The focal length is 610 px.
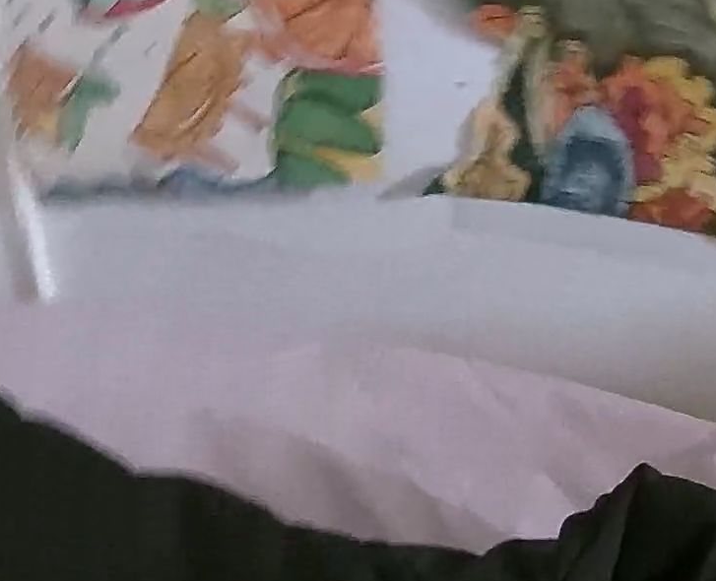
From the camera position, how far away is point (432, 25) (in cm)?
31.3

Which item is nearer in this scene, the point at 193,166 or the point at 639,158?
the point at 639,158

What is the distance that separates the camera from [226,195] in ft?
1.224

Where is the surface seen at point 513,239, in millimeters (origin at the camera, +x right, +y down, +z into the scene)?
(88, -32, 338)

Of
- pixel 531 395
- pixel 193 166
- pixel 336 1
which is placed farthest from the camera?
pixel 193 166

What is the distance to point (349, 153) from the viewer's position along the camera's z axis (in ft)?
1.140

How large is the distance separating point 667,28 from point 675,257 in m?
0.128

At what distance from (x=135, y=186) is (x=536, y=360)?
277 millimetres

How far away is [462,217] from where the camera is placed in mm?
343

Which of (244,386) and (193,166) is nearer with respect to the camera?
(244,386)

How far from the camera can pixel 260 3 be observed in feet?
1.084

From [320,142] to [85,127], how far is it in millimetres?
163

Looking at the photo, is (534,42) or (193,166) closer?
(534,42)

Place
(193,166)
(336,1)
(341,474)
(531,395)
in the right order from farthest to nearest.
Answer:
(193,166) > (336,1) > (531,395) > (341,474)

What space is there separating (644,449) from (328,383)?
0.155 m

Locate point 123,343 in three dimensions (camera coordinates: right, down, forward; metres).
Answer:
(-0.129, 0.026, 0.319)

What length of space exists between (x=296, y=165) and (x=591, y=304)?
0.610 ft

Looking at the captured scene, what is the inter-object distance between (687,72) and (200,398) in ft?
1.014

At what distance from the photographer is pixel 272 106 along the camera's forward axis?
348 millimetres

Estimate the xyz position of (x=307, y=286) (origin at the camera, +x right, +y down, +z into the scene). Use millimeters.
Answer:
(-31, -3, 380)

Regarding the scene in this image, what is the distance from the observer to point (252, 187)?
36.7cm

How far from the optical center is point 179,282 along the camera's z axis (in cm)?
40.5

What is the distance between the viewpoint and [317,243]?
14.61 inches
